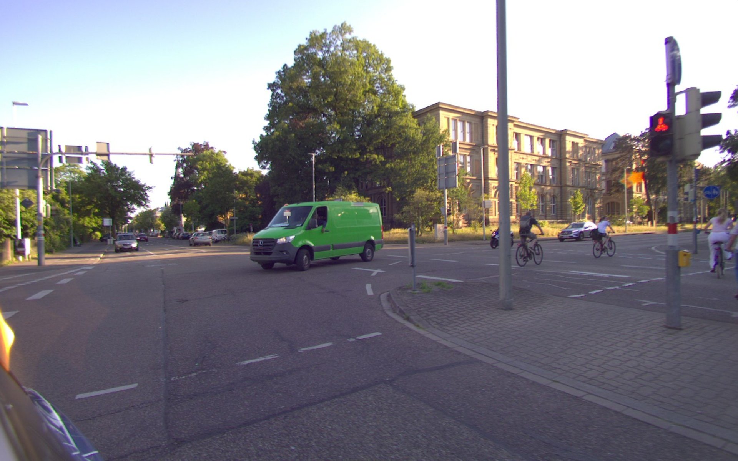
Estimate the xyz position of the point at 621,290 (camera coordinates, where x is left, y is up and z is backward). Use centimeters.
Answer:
(-526, -122, -780)

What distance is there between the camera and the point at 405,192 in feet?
127

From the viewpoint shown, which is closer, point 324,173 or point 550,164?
point 324,173

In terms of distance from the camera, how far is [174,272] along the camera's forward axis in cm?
1378

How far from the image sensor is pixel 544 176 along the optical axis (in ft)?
201

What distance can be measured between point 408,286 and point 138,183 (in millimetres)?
64240

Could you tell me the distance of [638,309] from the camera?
6235 mm

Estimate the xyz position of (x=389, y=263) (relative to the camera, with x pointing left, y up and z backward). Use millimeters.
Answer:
(-991, -1271, -14709)

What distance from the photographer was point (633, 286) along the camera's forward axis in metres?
8.21

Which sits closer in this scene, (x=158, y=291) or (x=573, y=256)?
(x=158, y=291)

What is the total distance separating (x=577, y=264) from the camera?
13.1 metres

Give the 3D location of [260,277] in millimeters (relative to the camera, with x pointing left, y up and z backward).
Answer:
(3063, -1381, -11401)

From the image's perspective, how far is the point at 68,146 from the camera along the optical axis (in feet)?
63.4

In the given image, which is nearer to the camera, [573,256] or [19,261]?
[573,256]

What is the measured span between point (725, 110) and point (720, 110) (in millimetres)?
43

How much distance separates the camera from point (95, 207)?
5956 cm

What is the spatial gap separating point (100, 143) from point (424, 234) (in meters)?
27.6

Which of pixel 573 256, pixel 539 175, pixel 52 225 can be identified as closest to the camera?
pixel 573 256

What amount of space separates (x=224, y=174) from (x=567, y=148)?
177 ft

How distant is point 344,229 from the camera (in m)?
14.2

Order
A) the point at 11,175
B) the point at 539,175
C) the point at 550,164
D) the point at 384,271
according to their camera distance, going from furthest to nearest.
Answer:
1. the point at 539,175
2. the point at 550,164
3. the point at 11,175
4. the point at 384,271

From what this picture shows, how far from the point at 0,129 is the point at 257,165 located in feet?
108

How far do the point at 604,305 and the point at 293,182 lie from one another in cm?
4098
